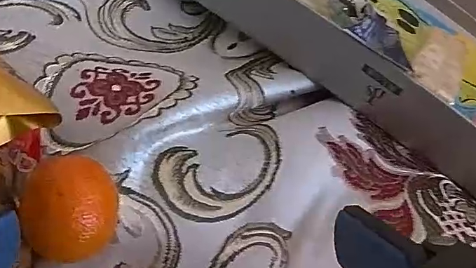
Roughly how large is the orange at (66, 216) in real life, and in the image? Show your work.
Actual size ~ 3.7 cm
Endpoints: (63, 262), (72, 155)
Size in pixels = sqrt((72 - 63)**2 + (262 - 155)**2) = 107 px
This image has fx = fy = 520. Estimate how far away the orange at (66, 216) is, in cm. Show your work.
Depth = focal length * actual size / size in pixels = 520 * 3.7 / 107 = 18.0 cm
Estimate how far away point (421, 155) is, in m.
0.259
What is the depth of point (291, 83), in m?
0.278
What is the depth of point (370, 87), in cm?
26.3
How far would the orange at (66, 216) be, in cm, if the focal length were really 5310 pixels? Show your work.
Depth = focal length * actual size / size in pixels = 5310 * 3.7 / 107 = 183.6 cm
